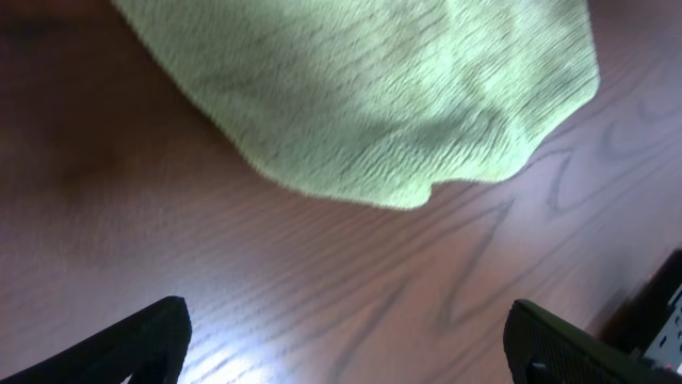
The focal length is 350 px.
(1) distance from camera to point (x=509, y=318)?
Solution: Close to 3.7 inches.
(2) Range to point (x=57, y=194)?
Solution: Roughly 5.1 inches from the viewpoint.
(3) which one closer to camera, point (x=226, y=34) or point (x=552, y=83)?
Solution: Point (x=226, y=34), I think.
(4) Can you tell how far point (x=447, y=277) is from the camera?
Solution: About 9.2 inches.
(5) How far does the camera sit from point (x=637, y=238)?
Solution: I'd estimate 14.5 inches.
